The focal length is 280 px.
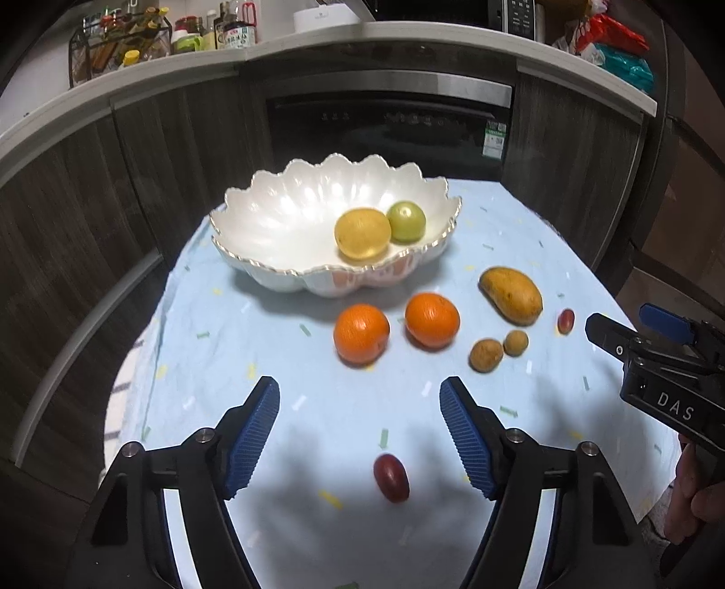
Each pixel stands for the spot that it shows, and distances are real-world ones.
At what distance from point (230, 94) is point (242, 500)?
767 mm

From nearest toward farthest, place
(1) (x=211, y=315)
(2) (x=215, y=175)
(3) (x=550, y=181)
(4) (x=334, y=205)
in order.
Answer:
(1) (x=211, y=315), (4) (x=334, y=205), (3) (x=550, y=181), (2) (x=215, y=175)

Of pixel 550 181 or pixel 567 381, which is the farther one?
pixel 550 181

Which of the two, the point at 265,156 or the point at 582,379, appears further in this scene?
the point at 265,156

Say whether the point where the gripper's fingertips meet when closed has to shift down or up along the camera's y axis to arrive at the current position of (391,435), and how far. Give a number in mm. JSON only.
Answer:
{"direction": "down", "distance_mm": 52}

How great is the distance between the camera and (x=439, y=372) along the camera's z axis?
0.687 feet

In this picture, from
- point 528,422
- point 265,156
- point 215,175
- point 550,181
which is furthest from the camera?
point 265,156

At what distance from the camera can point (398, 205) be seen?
0.297 meters

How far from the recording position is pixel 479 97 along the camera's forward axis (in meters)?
0.397

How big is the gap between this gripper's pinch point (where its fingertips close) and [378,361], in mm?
90

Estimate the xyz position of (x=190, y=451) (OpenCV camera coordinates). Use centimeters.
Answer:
(-4.8, 4.1, 6.2)

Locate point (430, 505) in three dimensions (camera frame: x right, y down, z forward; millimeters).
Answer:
(45, 123, 138)

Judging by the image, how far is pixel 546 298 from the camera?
258mm

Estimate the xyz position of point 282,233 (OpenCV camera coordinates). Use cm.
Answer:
(-9.9, -9.7, 34.3)

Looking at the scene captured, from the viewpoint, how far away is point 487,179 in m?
0.523

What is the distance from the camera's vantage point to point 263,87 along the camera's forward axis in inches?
20.11

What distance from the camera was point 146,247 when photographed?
1.422ft

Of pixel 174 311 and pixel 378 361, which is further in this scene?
pixel 174 311

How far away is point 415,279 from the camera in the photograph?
28.7cm

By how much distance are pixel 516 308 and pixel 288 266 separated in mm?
234

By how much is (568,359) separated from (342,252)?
265mm

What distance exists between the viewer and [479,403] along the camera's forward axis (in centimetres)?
18.7

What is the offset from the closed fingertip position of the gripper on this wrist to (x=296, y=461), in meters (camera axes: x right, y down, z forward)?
(-0.041, 0.067, 0.031)

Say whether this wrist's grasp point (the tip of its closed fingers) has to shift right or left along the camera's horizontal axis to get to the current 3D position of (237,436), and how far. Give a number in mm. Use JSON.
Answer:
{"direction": "left", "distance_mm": 36}

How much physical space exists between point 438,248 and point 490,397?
0.137 m

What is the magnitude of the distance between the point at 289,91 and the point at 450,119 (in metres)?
0.387

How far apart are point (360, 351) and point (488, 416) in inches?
4.93
